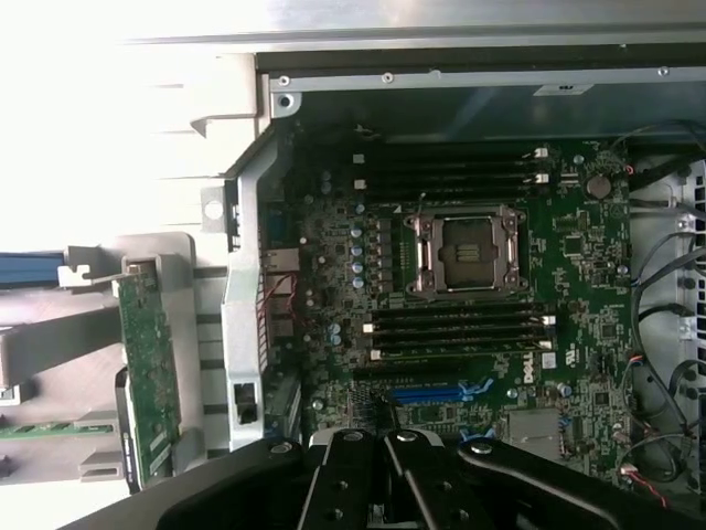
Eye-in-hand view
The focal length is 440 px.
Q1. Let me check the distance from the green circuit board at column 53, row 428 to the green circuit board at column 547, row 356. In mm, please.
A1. 415mm

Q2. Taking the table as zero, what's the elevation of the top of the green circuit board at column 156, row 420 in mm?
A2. 81mm

